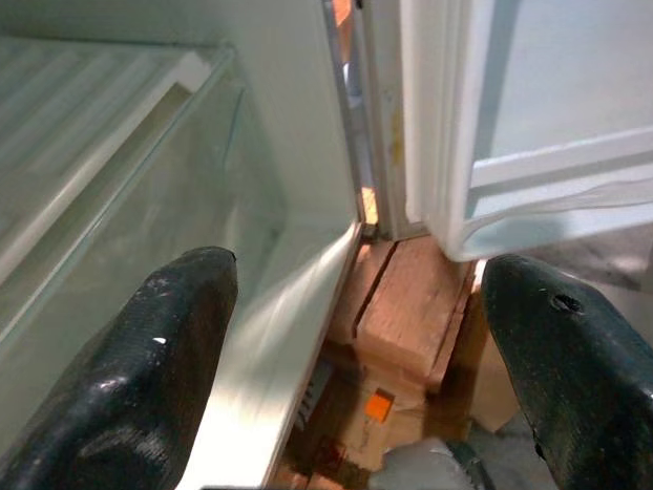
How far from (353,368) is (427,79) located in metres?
0.46

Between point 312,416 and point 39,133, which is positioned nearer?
point 39,133

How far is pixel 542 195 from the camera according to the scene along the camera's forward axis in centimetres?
35.6

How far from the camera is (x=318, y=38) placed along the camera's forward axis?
305 millimetres

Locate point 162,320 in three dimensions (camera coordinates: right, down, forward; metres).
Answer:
(-0.025, 0.012, 0.065)

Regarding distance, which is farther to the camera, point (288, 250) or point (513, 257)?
point (288, 250)

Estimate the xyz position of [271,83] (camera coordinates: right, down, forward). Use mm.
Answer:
(-45, -134, 348)

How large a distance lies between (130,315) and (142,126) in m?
0.25

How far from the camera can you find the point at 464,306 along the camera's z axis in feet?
1.64

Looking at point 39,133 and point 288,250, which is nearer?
point 39,133

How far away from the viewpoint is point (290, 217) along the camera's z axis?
1.620 feet

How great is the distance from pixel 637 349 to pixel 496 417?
55.3cm

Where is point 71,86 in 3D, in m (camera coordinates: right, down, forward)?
(-0.171, -0.107, 0.282)

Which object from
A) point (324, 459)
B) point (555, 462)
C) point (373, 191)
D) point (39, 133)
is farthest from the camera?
point (324, 459)

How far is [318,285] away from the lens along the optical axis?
0.45 meters

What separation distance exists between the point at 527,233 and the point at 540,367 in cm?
32.9

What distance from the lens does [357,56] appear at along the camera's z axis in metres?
0.31

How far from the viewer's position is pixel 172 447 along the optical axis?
0.07 m

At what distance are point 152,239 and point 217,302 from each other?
0.26m

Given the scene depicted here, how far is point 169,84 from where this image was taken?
0.29m

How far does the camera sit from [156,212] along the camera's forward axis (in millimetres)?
312

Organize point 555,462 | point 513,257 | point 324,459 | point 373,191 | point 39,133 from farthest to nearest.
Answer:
point 324,459
point 373,191
point 39,133
point 513,257
point 555,462

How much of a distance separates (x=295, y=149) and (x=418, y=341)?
0.24m
